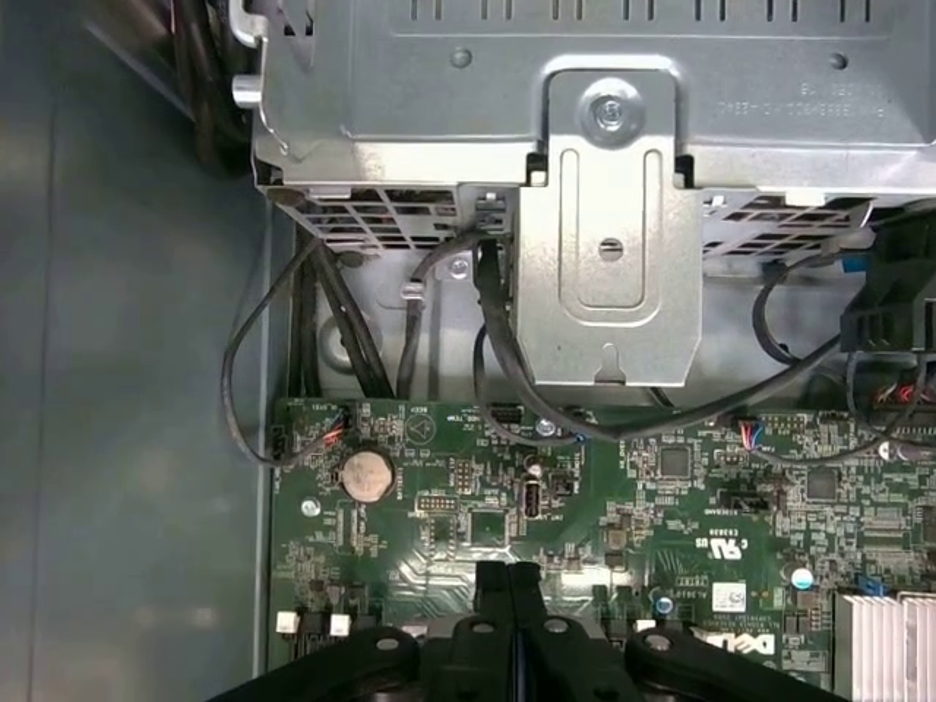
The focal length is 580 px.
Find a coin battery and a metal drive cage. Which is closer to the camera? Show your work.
Coin battery: at (366, 471), depth ≈ 22.9 cm
Metal drive cage: at (614, 220), depth ≈ 15.2 cm
Comparison: 15.2 < 22.9
Answer: metal drive cage
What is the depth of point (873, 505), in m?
0.227
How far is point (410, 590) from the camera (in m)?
0.233
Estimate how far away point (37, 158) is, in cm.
11.3
